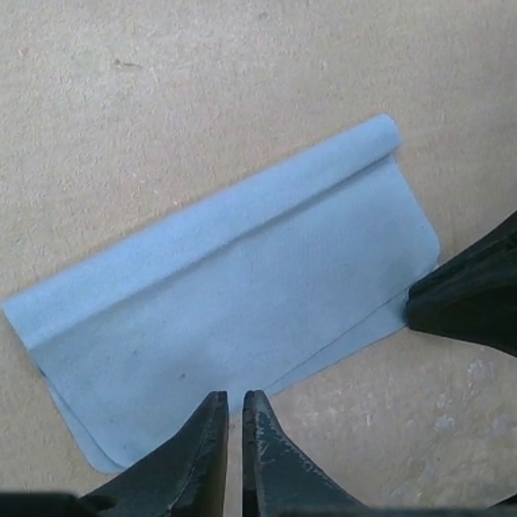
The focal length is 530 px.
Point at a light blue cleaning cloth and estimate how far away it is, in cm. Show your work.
Pixel: (280, 275)
Edges: (50, 390), (418, 206)
Apparent span = sqrt((418 - 50)^2 + (390 - 206)^2) = 411 px
Real span ≈ 13.8 cm
Depth = focal length * real span / apparent span = 530 * 13.8 / 411 = 17.8 cm
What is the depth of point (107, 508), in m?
0.071
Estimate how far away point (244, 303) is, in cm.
17.1
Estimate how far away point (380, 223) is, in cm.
18.6
